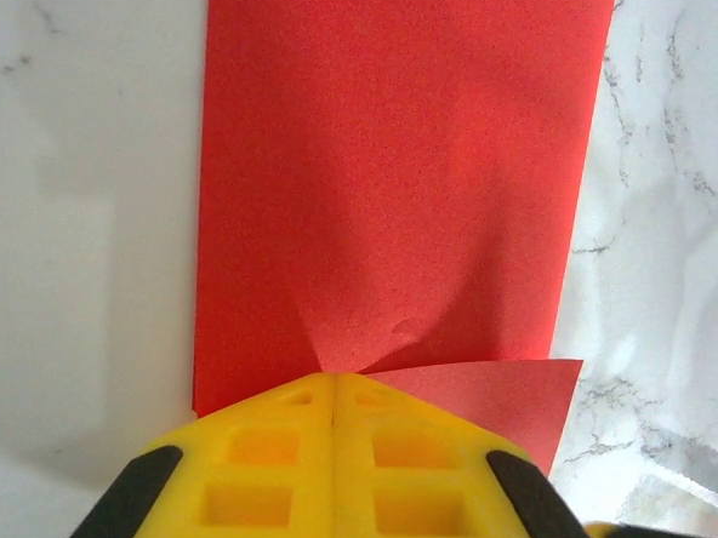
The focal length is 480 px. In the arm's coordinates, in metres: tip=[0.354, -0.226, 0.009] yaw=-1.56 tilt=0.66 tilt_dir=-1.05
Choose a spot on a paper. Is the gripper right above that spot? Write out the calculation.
Paper: pixel (391, 144)
Going straight down, the gripper lands at: (333, 399)
Gap right in the picture ≈ 0.012 m
Gap up in the picture ≈ 0.050 m
Picture right, in the arm's axes = (cos(yaw), sin(yaw)) = (cos(-1.56), sin(-1.56)) = (0.011, -1.000)
Picture up, in the arm's axes = (-sin(yaw), cos(yaw)) = (1.000, 0.011)
Move = gap right · picture right + gap up · picture up = 0.012 · (0.011, -1.000) + 0.050 · (1.000, 0.011) = (0.050, -0.011) m
New position = tip + move = (0.354, -0.226) + (0.050, -0.011) = (0.404, -0.237) m
Distance to move = √(0.050² + (-0.011)²) = 0.051 m
Lined up (within 0.02 m)? 0.051 ≥ 0.02, so no
